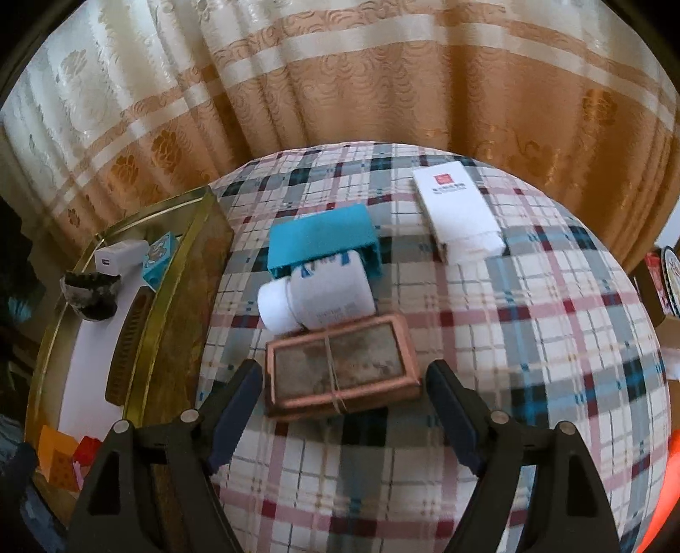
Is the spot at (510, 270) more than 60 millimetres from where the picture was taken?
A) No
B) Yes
B) Yes
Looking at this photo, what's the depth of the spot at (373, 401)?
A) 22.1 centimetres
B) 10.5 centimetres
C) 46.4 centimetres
B) 10.5 centimetres
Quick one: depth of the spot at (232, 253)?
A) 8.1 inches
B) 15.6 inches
A) 8.1 inches
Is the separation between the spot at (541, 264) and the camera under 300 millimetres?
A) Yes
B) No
A) Yes
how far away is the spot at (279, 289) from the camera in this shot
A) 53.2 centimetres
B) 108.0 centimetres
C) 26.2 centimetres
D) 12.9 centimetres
D) 12.9 centimetres
